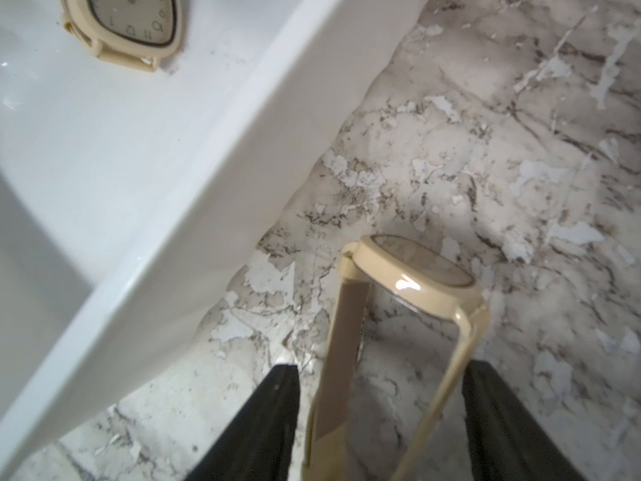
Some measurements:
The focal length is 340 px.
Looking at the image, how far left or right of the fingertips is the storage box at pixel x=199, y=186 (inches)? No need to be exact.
left by 1 inch
